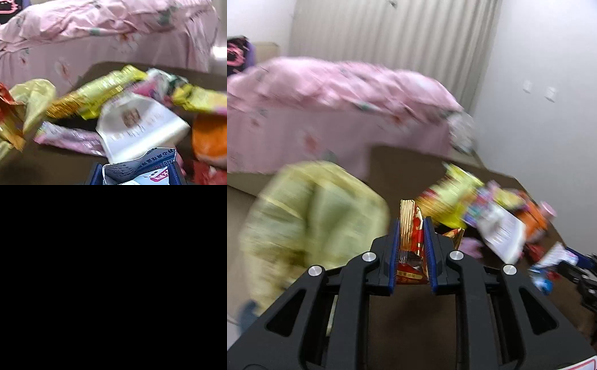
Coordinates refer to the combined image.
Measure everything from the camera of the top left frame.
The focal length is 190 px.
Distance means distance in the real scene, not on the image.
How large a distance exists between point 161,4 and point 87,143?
0.380 metres

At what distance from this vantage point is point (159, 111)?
0.236 m

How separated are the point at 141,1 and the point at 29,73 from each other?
0.690 m

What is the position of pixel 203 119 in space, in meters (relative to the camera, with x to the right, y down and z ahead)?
(0.136, 0.039, 0.272)

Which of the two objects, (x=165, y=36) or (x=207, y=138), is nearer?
(x=207, y=138)

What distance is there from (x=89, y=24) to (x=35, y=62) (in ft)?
1.225

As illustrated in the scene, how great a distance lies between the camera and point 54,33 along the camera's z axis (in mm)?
712

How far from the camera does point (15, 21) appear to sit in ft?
2.861

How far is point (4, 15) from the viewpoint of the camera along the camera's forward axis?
1.803 metres

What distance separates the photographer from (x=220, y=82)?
0.411 m

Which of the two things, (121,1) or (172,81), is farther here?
(121,1)

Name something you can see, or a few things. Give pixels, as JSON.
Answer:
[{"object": "crumpled white-and-blue paper packet", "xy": [134, 181]}]

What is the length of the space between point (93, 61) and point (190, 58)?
0.332 metres

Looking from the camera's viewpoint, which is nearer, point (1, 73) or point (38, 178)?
point (38, 178)

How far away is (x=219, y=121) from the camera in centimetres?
25.2

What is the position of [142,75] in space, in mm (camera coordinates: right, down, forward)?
(47, -27, 312)

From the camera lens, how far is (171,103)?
0.283 m

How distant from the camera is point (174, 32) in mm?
529
